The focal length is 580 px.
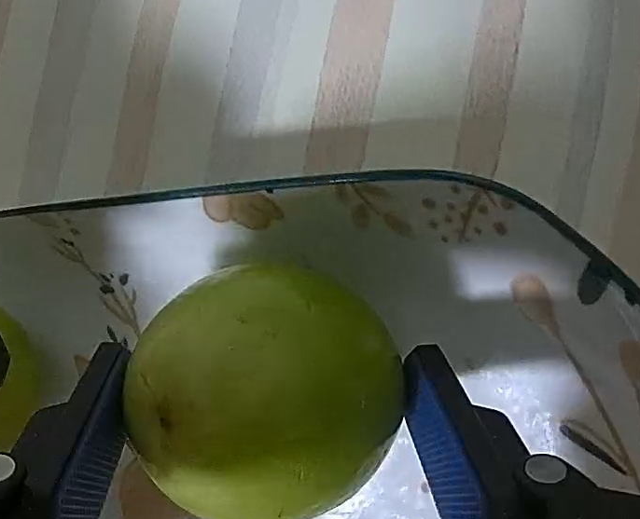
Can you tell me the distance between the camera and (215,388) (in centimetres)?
9.3

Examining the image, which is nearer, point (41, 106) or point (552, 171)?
point (552, 171)

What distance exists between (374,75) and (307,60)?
1.9cm

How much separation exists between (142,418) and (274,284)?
0.03m

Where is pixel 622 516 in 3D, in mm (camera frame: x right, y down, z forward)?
(46, 39, 72)

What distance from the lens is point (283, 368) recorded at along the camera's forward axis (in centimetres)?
9.5

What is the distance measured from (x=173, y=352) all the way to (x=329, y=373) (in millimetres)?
27

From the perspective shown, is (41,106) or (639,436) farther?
(41,106)

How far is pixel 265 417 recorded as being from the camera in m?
0.09

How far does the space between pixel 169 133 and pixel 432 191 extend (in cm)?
8.6

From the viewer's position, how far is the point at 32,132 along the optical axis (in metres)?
0.18

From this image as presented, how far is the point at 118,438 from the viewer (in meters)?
0.10

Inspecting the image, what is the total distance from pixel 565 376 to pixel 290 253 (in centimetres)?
7.0

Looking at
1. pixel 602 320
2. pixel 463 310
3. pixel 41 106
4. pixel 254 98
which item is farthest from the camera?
pixel 41 106

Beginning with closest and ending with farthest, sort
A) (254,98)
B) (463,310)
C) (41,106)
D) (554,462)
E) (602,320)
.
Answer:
(554,462) < (602,320) < (463,310) < (254,98) < (41,106)

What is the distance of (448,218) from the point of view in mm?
116

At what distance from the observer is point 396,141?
14.2cm

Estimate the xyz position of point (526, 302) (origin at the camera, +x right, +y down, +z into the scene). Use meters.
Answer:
(0.045, 0.010, 0.119)

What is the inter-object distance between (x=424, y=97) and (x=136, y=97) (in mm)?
87

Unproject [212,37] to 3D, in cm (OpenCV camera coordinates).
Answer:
(-3.0, -6.3, 15.4)

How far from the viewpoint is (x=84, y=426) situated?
88 mm

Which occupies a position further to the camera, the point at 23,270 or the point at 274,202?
the point at 23,270

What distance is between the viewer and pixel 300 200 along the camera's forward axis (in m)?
0.12
